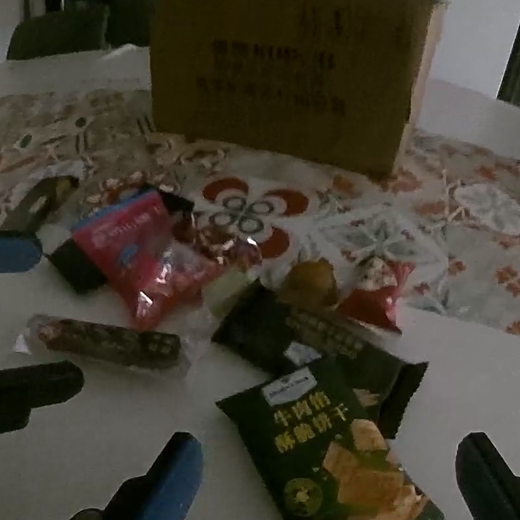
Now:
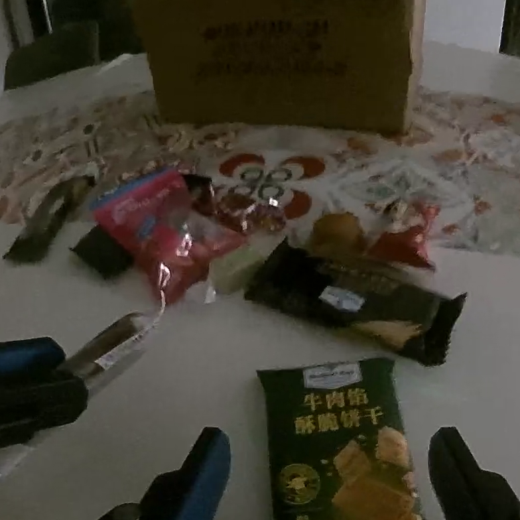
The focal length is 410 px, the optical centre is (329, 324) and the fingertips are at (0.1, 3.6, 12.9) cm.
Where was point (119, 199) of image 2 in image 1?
[100, 221]
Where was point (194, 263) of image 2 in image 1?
[172, 292]
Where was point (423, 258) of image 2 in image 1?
[391, 320]
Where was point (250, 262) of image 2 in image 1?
[223, 302]
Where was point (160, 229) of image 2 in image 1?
[140, 258]
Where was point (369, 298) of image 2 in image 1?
[333, 359]
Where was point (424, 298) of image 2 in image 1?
[386, 364]
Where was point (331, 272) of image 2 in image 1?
[299, 325]
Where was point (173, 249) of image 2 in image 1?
[152, 277]
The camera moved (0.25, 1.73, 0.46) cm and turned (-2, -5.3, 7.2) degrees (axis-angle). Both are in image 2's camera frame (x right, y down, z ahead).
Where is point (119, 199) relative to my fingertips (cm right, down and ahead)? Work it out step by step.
Same point in image 1: (100, 221)
Lens distortion: too large to triangulate
Depth by eye ~ 20.0 cm
Right of the camera ~ -11.8 cm
Down from the camera ~ -7.0 cm
Offset = (right, down, depth) - fingertips = (-11.8, -7.0, 20.0) - (0.1, 3.6, 12.9) = (-11.9, -10.6, 7.1) cm
Between the fingers? no
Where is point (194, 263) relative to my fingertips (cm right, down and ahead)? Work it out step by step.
Same point in image 1: (172, 292)
Lens distortion: too large to triangulate
Depth by eye ~ 19.0 cm
Right of the camera ~ -6.6 cm
Down from the camera ~ -2.9 cm
Offset = (right, down, depth) - fingertips = (-6.6, -2.9, 19.0) - (0.1, 3.6, 12.9) = (-6.7, -6.5, 6.1) cm
Between the fingers? no
